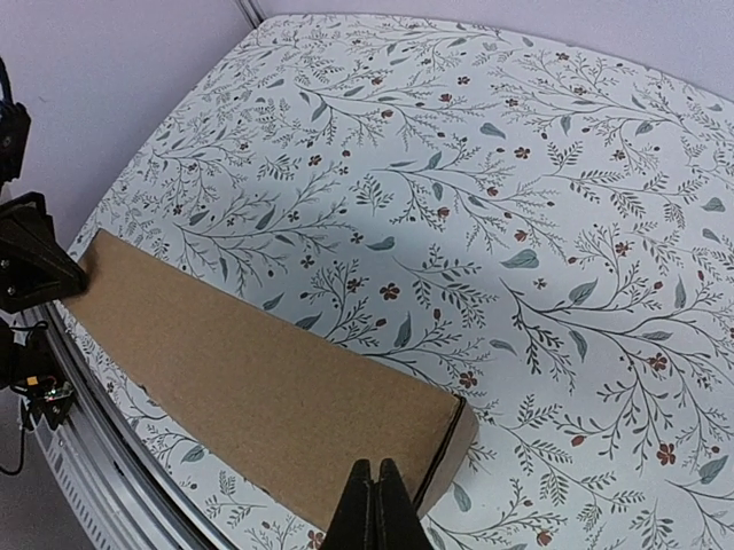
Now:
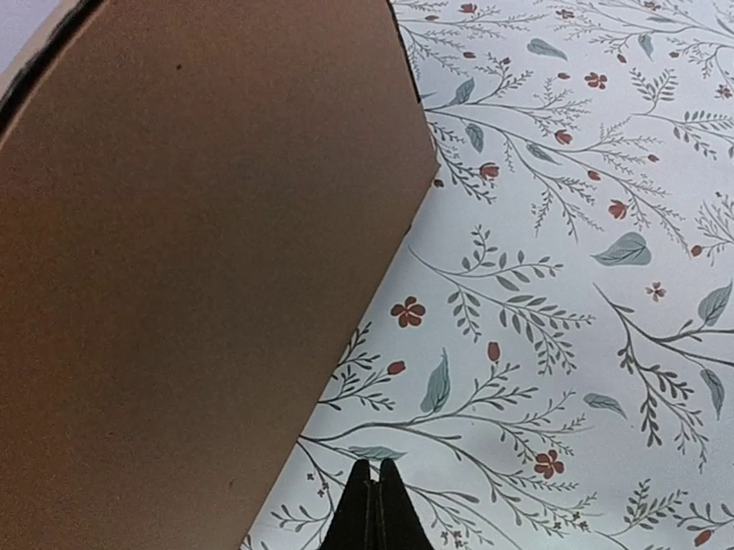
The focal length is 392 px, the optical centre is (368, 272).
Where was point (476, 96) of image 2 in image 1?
[441, 164]
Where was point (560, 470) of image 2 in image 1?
[475, 383]
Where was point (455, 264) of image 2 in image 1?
[418, 265]
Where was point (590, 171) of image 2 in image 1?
[505, 212]
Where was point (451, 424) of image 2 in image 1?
[411, 354]
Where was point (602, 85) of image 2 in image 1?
[526, 156]
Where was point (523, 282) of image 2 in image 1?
[457, 276]
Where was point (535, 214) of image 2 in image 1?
[467, 238]
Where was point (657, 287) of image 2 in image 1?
[541, 281]
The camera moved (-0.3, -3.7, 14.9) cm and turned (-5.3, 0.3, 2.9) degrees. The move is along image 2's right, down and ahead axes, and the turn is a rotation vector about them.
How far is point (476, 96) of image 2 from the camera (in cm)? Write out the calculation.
Same point in image 1: (441, 164)
Lens distortion: too large to triangulate
Depth: about 23.3 cm
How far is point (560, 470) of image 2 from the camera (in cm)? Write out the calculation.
Same point in image 1: (475, 383)
Lens distortion: too large to triangulate
Depth: about 15.2 cm
